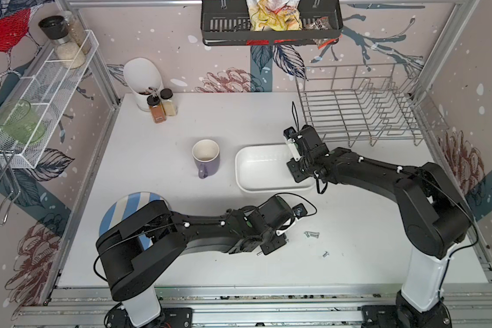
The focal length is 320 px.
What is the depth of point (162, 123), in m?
1.166
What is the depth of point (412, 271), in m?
0.607
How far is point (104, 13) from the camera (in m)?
1.019
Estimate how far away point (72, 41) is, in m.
0.854
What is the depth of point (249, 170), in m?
1.036
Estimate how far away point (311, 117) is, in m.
1.144
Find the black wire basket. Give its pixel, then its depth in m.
(225, 24), 0.951 m
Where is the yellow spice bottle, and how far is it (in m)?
(171, 108), 1.147 m
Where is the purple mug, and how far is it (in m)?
(205, 152), 0.988 m
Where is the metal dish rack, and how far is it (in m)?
(374, 104), 1.129 m
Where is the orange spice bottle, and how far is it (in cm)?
(159, 114), 113.0 cm
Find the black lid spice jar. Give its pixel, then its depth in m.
(56, 28), 0.799 m
